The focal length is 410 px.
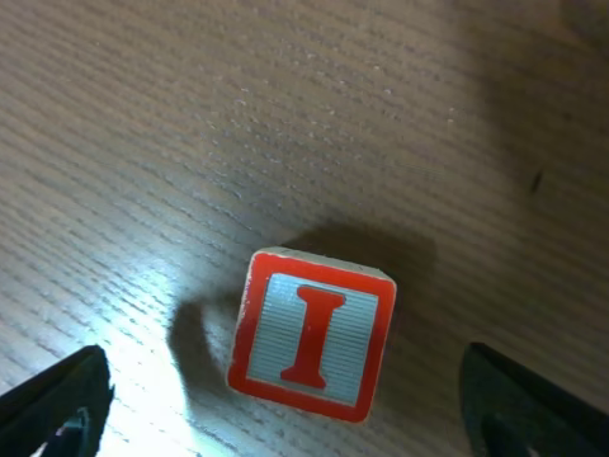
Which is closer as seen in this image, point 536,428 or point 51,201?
point 536,428

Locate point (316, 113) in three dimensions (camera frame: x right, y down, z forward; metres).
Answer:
(0.003, -0.032, 0.115)

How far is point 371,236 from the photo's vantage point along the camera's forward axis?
11.3 cm

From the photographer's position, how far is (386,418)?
112 mm

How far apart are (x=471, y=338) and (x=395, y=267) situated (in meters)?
0.03

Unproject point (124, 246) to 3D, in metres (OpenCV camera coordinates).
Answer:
(-0.053, 0.005, 0.117)

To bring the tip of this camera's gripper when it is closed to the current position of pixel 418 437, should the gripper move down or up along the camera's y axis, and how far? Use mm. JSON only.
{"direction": "down", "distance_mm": 21}

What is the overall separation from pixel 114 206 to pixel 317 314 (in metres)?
0.07

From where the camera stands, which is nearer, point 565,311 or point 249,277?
point 249,277

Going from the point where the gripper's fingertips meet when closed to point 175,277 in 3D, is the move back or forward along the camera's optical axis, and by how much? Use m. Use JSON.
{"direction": "forward", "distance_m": 0.021}

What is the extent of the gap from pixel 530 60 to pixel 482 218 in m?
0.04

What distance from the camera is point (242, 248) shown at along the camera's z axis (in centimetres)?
11.5

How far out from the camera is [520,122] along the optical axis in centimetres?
11.1

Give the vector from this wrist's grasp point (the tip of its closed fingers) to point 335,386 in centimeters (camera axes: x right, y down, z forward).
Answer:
(1.3, -0.2, -1.0)

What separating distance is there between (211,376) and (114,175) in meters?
0.07

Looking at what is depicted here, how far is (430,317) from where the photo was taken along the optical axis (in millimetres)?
112

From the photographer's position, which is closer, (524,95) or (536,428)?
(536,428)

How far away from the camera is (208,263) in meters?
0.12

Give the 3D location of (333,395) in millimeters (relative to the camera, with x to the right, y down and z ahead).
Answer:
(6, 34, 85)

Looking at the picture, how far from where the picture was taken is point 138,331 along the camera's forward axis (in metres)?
0.12

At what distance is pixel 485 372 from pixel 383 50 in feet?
0.28

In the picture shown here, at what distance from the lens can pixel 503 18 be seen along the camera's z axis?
0.11 m

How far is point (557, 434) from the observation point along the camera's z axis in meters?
0.07

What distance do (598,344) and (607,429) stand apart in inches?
2.11

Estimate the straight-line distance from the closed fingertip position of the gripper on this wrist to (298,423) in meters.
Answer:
0.03
